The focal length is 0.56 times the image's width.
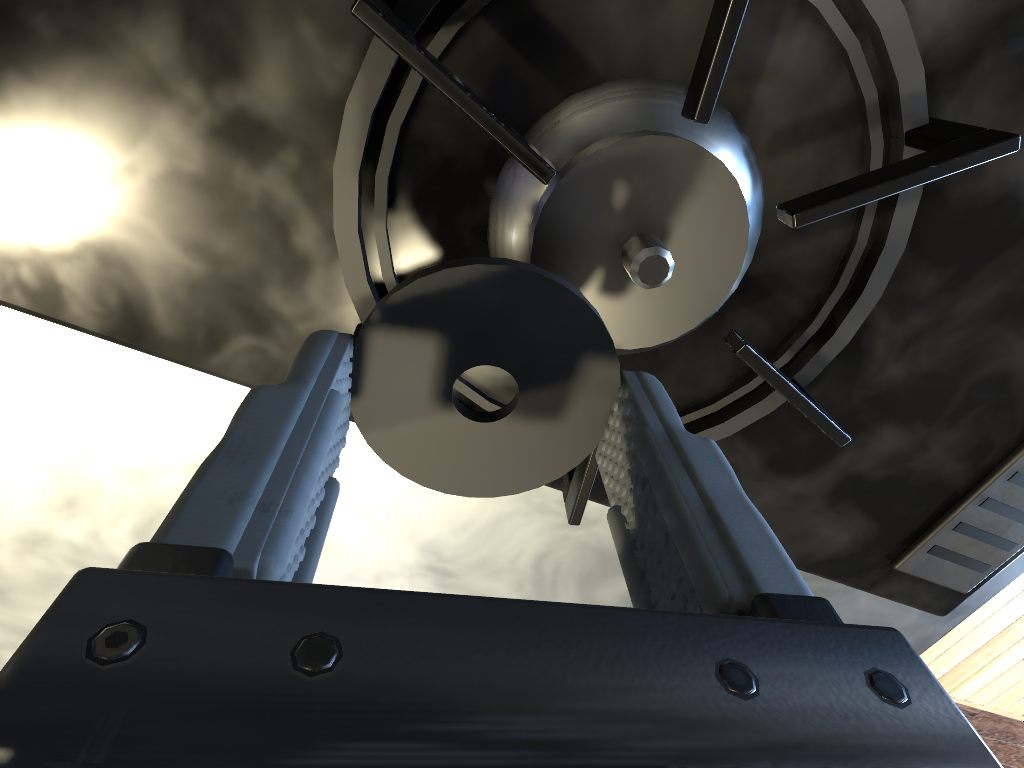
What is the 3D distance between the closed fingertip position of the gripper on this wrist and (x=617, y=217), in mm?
78

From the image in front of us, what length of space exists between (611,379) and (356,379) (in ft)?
0.206

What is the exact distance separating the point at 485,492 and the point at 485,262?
0.216 ft

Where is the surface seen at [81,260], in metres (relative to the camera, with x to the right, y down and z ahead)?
(-0.151, -0.043, 0.207)

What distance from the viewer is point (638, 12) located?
178mm

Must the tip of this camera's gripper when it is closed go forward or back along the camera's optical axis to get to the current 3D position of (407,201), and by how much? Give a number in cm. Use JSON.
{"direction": "forward", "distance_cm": 5.0}

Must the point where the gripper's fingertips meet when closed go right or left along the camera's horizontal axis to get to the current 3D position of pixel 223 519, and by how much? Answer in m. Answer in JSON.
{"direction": "left", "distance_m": 0.032}

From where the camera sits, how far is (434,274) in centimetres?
13.1

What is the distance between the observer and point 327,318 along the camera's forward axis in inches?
8.81

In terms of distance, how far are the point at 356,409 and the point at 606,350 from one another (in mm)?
64

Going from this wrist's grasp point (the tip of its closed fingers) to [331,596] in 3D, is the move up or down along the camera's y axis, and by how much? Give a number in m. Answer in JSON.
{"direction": "down", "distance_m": 0.019}

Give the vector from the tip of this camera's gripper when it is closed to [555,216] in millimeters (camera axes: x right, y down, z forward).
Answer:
(21, -57, 33)

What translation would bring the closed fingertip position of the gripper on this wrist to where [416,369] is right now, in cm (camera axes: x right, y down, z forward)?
(-1.6, -0.7, -1.1)

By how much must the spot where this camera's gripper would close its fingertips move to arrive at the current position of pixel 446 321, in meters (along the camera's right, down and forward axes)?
(-0.008, -0.018, -0.017)

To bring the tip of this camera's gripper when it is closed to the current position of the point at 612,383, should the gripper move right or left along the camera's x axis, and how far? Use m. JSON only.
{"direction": "right", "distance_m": 0.033}

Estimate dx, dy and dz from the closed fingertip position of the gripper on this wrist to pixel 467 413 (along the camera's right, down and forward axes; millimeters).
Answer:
(-4, 4, 0)

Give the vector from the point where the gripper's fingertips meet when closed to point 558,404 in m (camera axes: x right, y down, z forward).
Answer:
(0.019, 0.001, -0.003)

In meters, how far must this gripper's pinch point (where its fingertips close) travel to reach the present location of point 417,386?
0.018

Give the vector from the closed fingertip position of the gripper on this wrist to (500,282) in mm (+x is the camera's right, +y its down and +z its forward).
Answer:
(5, -27, -21)

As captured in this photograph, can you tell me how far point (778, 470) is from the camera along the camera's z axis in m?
0.276
